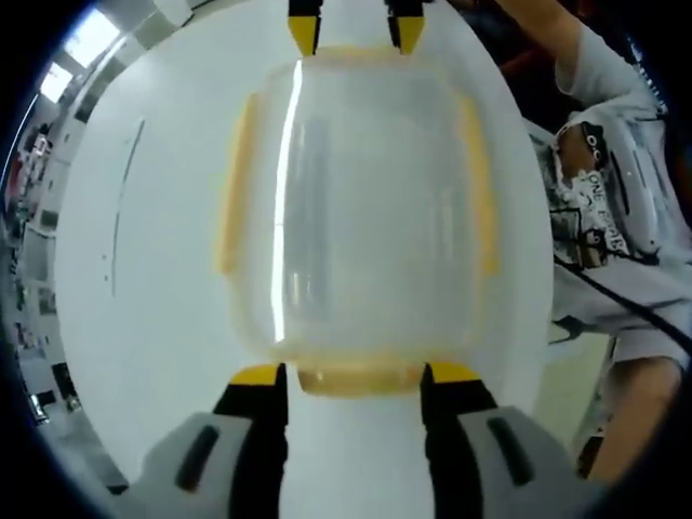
Operator: How much more remote from the camera is point <231, 90> than point <311, 447>? [centimeters] No need to be exact. Leave out the unit.
Robot: 3
Operator: please estimate depth for point <378, 191>
[centimeters] No need to be exact. Leave out the unit.
Robot: 17
Operator: I want to know how far point <231, 90> is from point <311, 447>. [centimeters] No need to be exact. Leave out the unit.
Robot: 40
Operator: Is the gap between the camera and point <333, 215> smaller than 40 centimetres? True or false?
Robot: True
Operator: Work out how far point <494, 149> is from the camera's viewpoint. [centimeters] No need to be exact. Leave out the unit.
Robot: 17
Operator: What is the depth value of point <226, 115>? [centimeters] No need to be exact. Leave out the unit.
Robot: 19
Operator: So how far away from us is point <510, 200> in this picture? [centimeters] No need to be exact. Leave out the unit.
Robot: 17
